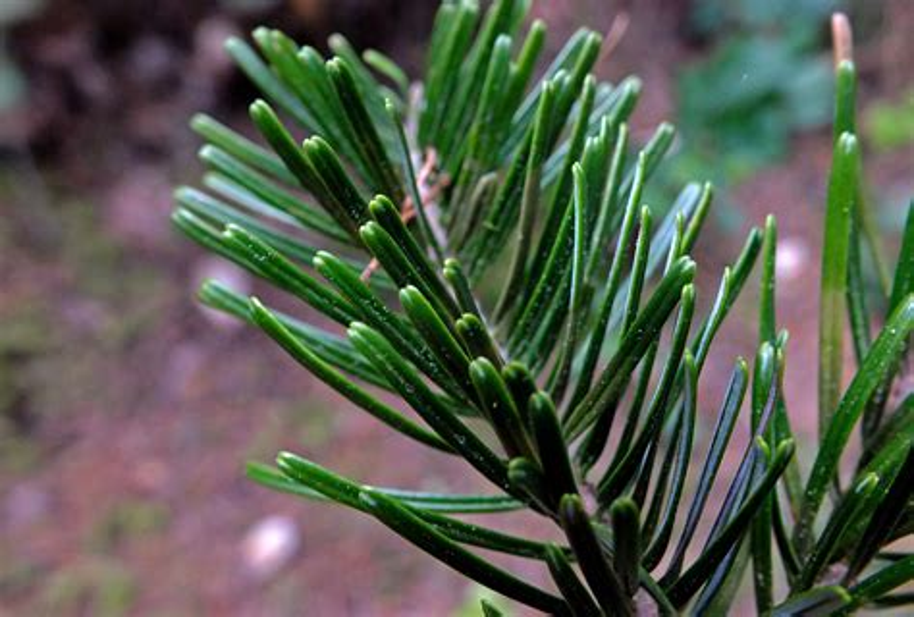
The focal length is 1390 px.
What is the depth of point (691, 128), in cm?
88.1
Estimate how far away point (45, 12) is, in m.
0.835
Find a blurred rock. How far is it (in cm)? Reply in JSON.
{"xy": [270, 546], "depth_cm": 73.4}
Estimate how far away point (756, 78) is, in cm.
89.7
